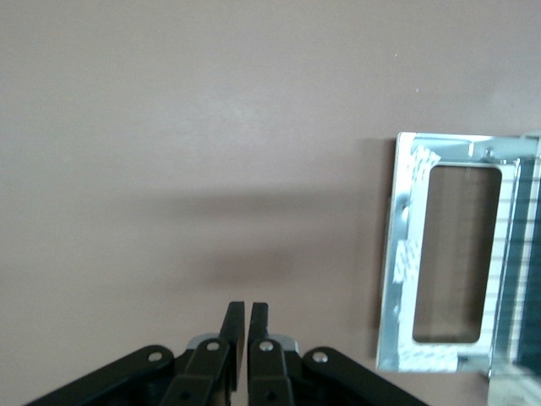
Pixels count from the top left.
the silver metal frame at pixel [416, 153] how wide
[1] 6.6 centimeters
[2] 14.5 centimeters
2
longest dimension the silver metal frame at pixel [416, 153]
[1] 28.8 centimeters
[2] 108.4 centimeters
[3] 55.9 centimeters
1
